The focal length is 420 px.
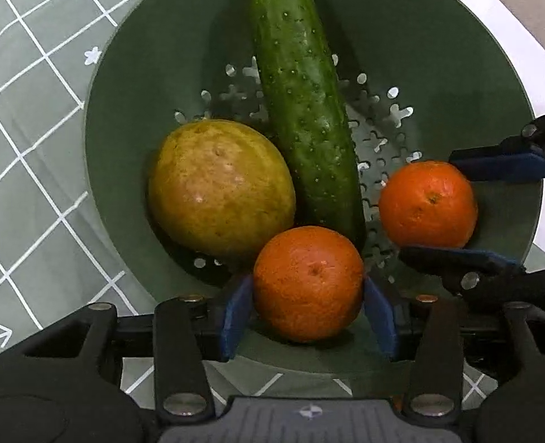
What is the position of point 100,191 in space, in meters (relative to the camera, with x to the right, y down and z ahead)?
(-0.062, -0.010, 0.143)

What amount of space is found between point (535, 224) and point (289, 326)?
0.109 m

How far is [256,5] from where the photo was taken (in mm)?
179

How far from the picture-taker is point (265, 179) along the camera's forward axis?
172 millimetres

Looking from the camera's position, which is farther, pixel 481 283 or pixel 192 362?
pixel 481 283

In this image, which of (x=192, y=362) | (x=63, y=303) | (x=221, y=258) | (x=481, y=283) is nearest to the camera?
(x=192, y=362)

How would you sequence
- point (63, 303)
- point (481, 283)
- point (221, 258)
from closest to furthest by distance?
point (481, 283) < point (221, 258) < point (63, 303)

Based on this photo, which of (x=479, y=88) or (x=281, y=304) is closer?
(x=281, y=304)

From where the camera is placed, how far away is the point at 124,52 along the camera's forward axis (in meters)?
0.159

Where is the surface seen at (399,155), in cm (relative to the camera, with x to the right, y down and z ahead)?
(7.5, -3.8, 23.9)

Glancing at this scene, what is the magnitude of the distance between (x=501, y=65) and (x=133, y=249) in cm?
18.2

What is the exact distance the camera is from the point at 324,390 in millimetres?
207

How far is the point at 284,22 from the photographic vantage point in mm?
178

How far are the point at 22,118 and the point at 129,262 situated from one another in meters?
0.156

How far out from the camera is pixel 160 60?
0.608 ft

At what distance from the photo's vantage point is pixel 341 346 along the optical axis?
156 mm

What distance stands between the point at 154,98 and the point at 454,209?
0.482 ft

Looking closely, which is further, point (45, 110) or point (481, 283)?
point (45, 110)

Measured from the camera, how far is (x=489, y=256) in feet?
0.434

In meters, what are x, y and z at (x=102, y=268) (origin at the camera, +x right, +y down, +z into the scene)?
(-0.090, 0.026, 0.210)

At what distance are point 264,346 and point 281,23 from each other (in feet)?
0.455

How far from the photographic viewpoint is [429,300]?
111 millimetres
